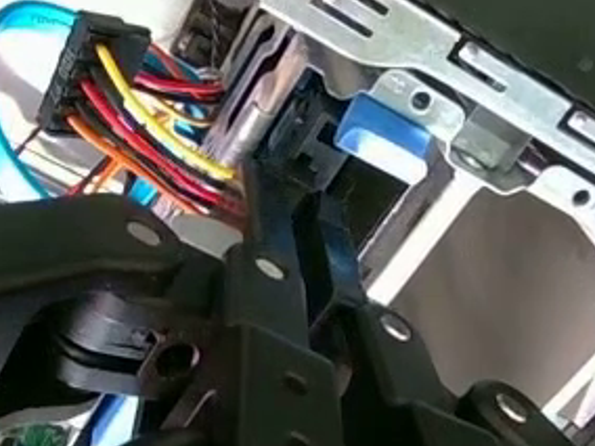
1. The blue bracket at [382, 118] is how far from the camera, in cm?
Approximately 14.3 cm.
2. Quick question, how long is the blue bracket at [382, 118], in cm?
Approximately 1.7 cm.
